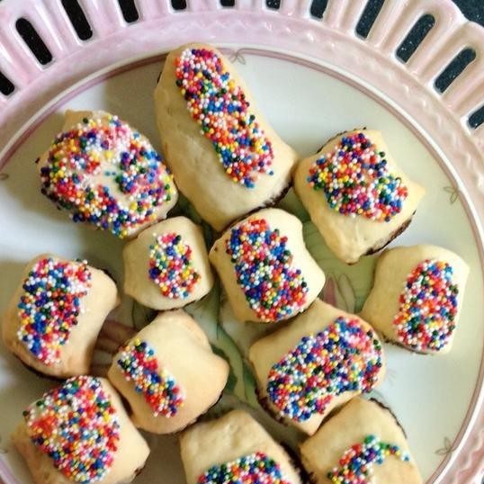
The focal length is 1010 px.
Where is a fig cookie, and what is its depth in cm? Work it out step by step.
Position in the image: (218, 138)
Edge pixels: (176, 48), (254, 210)
Size in the image = √((254 − 176)² + (210 − 48)²) = 180 px
Actual size ≈ 5.0 cm
Depth = focal length × actual size ÷ size in the image = 1010 × 5.0 ÷ 180 = 28.1 cm
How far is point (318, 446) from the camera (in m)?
0.292
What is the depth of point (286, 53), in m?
0.289
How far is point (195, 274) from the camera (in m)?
0.285
